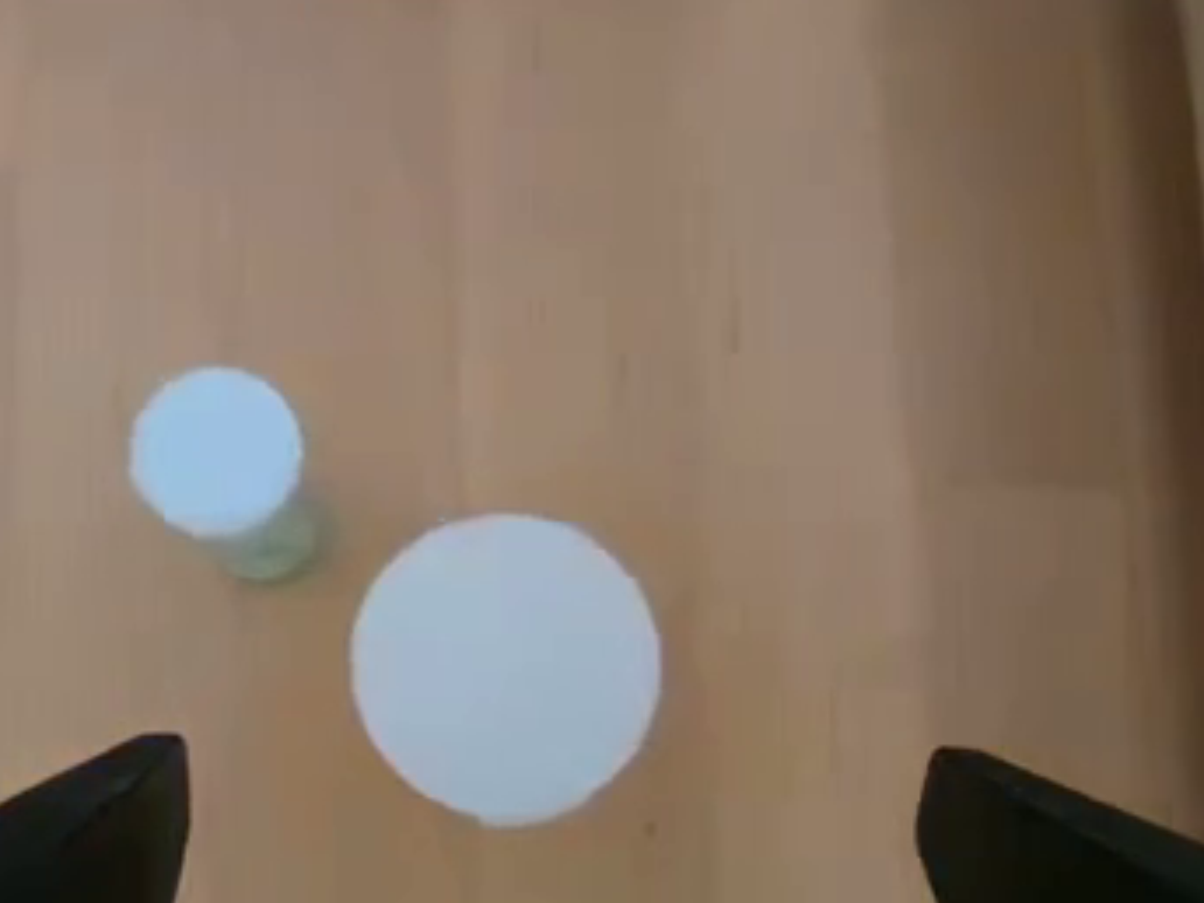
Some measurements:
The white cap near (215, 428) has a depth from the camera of one hundred seventy-five millimetres.
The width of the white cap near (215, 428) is twenty-six millimetres.
